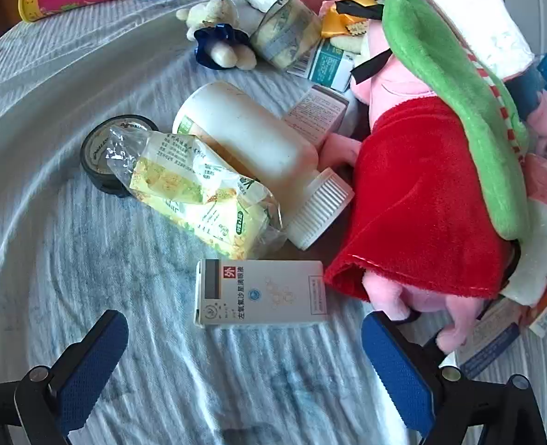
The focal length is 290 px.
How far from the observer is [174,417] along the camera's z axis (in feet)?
0.39

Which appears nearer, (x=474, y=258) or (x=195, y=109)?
(x=474, y=258)

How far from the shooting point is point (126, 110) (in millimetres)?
193

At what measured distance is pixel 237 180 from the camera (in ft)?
0.40

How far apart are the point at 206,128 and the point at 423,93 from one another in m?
0.12

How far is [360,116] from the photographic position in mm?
210

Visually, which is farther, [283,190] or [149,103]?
[149,103]

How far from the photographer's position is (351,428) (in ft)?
0.43

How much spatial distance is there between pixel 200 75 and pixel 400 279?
0.739ft

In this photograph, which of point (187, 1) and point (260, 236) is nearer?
point (260, 236)

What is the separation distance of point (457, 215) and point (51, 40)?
1.449ft

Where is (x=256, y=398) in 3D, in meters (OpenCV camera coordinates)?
(-0.007, 0.094, 0.133)

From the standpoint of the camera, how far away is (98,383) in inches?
2.80

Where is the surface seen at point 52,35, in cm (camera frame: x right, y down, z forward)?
(-28.3, -25.5, 23.1)

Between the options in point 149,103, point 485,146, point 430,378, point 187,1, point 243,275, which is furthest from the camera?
point 187,1

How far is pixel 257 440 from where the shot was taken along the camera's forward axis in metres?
0.12

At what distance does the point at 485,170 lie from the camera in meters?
0.09

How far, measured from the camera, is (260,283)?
13.0cm

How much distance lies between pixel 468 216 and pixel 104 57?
0.962 ft

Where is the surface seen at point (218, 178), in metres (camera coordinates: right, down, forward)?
(-0.024, -0.020, 0.124)

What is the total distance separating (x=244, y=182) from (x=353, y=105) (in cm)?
14.9

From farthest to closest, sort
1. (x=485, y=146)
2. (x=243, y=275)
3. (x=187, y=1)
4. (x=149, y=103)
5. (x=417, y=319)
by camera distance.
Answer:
1. (x=187, y=1)
2. (x=149, y=103)
3. (x=417, y=319)
4. (x=243, y=275)
5. (x=485, y=146)

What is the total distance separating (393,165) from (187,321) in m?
0.13
